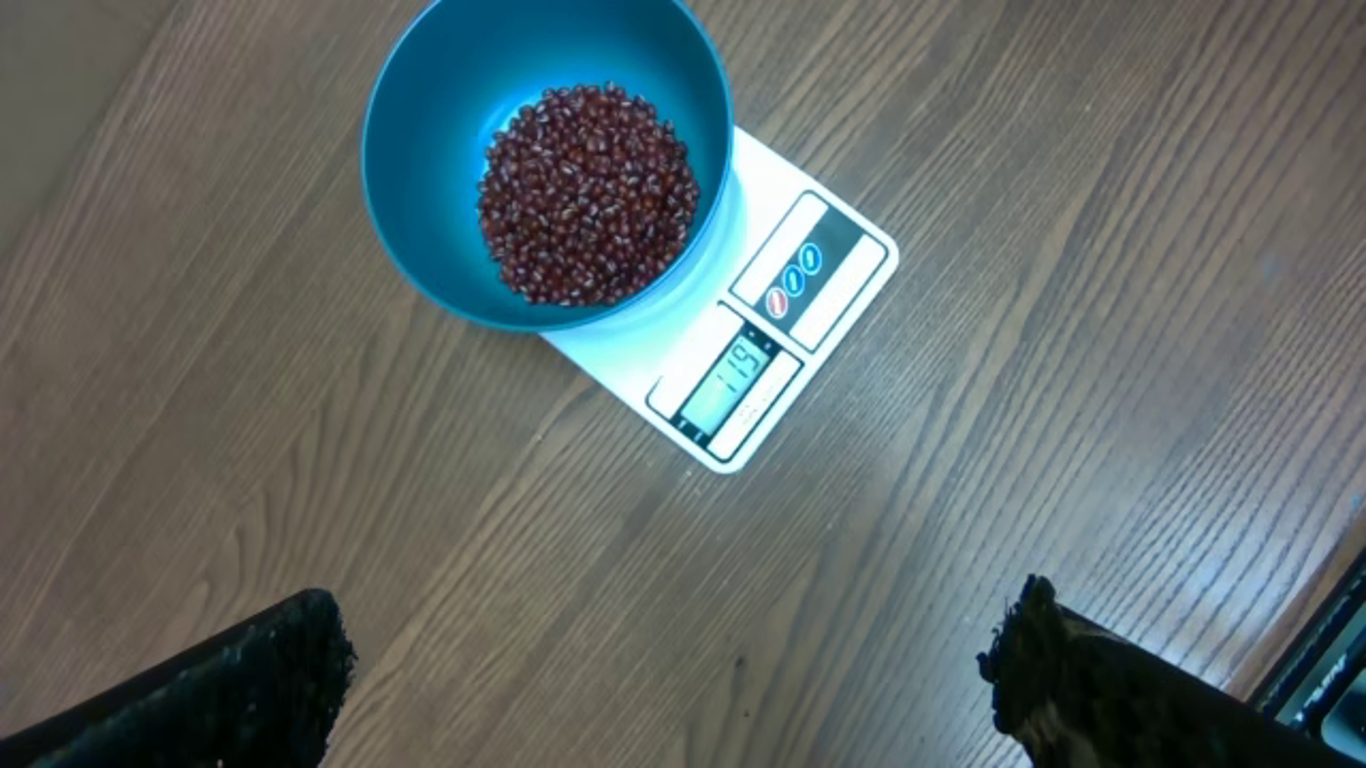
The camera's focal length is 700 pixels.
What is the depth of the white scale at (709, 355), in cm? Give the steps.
Actual size ~ 15.1 cm
Edges: (637, 410), (817, 182)
Apparent size = sqrt((817 - 637)**2 + (410 - 182)**2) = 290 px
Distance from the camera = focal length * actual size / apparent size = 700 * 15.1 / 290 = 36.4 cm
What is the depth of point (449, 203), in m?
0.355
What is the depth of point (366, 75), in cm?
42.6
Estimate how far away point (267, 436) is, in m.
0.420
